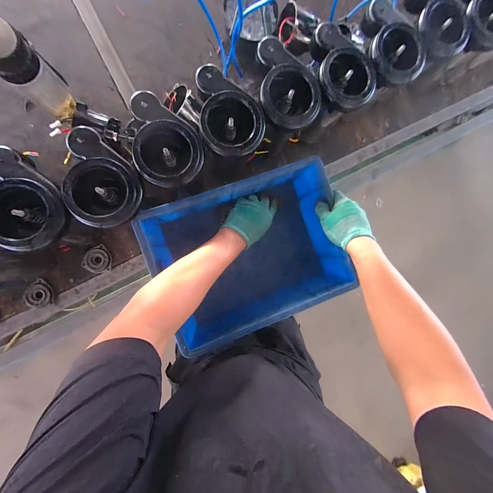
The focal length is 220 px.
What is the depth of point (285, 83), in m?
0.401
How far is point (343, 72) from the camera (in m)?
0.413
